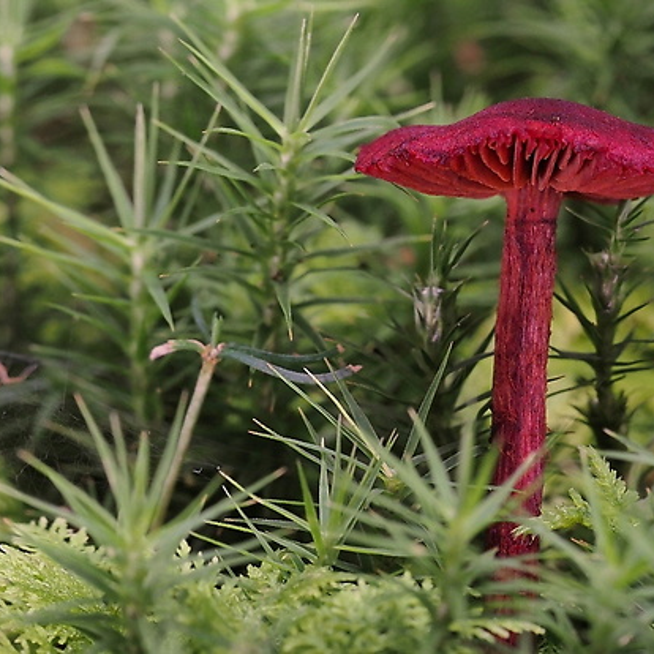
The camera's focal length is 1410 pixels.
> Tell me the distance from the camera to pixel (270,154). In centimeters, please.
14.8 cm
> Tell me the distance from the camera to pixel (49,419). In centimeters, please.
15.1 cm
> Tell me the distance from the camera to the mushroom stem located at (525,354). In centimeters, please.
13.9 cm
> Tell me the distance from the camera to the mushroom located at (533,199). In centimeters, please.
14.0 cm
> Tell me the distance from the camera to the mushroom cap located at (539,155). In centimeters, please.
12.9 cm
> Tell me the distance from the camera to pixel (435,142). In centimeters, please.
12.8 cm
> What's the z-distance of pixel (195,112) from the camera? In centimeters, please.
18.1 cm
